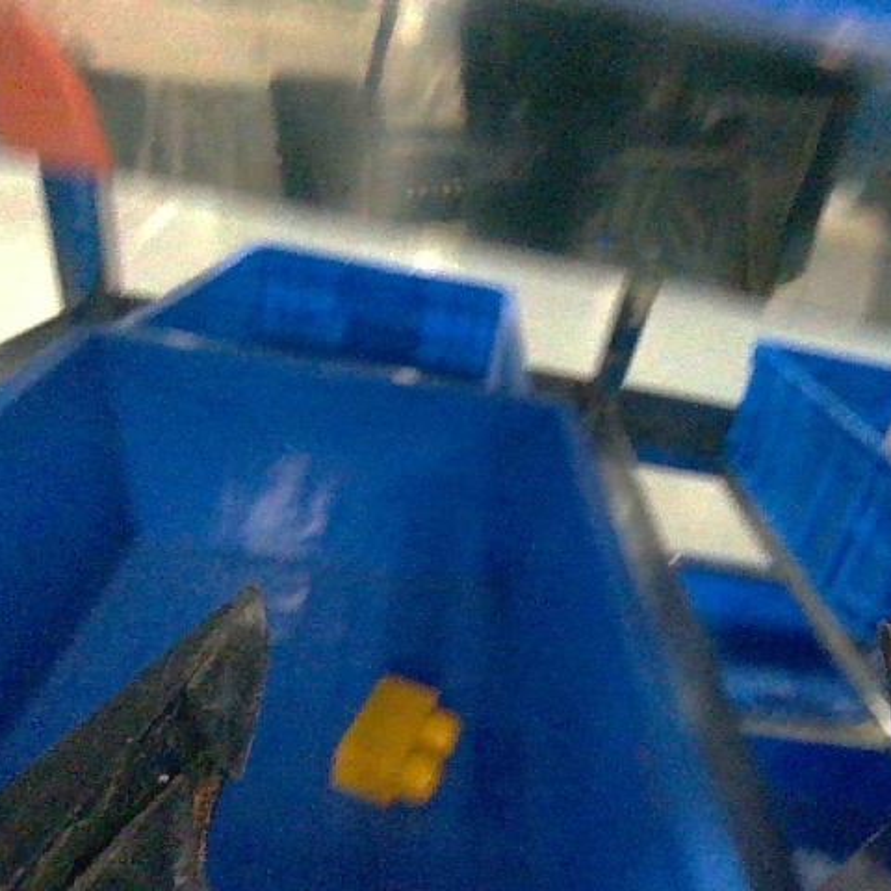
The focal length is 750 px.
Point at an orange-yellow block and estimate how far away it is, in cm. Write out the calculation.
Pixel: (394, 741)
Edge pixels: (373, 802), (422, 684)
Size in pixels = √((422 − 373)² + (802 − 684)²) = 128 px
True size ≈ 7.2 cm
Depth = focal length × true size ÷ size in pixels = 750 × 7.2 ÷ 128 = 42.2 cm
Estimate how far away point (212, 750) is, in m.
0.082
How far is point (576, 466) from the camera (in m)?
0.488
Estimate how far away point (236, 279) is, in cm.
85.5
